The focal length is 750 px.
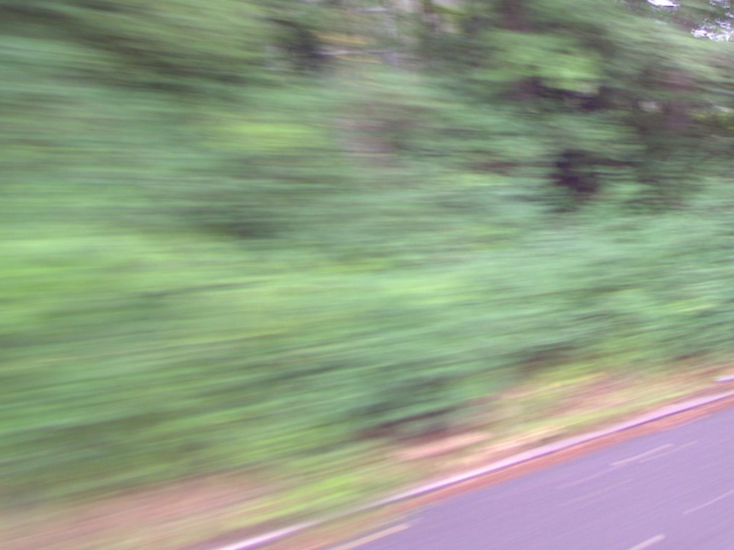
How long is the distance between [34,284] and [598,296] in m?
3.84

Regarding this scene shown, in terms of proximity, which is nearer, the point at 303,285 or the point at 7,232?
the point at 7,232

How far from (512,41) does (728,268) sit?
4526 mm

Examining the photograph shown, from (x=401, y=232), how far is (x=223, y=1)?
1.84m

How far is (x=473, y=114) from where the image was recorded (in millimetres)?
8348

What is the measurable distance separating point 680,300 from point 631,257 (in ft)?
1.95

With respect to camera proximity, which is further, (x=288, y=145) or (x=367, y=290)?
(x=288, y=145)

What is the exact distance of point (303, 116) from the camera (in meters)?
5.26

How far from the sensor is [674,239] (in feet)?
19.0

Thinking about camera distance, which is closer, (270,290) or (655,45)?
(270,290)

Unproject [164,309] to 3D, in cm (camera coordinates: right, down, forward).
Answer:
(-104, 16, 417)

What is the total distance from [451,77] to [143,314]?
5987mm

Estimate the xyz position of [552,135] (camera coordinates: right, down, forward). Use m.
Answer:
(2.02, -1.46, 7.86)

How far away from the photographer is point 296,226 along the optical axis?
5080 millimetres

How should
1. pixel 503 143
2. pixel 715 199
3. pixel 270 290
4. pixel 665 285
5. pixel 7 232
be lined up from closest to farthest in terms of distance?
1. pixel 7 232
2. pixel 270 290
3. pixel 665 285
4. pixel 715 199
5. pixel 503 143

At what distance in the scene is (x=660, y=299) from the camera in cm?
546

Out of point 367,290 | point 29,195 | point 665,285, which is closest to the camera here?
point 29,195

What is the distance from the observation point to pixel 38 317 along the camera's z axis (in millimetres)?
3786

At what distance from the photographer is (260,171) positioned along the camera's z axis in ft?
15.6

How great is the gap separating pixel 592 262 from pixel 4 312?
397cm

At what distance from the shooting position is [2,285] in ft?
10.4

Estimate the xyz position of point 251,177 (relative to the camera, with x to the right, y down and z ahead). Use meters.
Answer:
(-0.74, -0.63, 5.11)

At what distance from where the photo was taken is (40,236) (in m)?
3.72
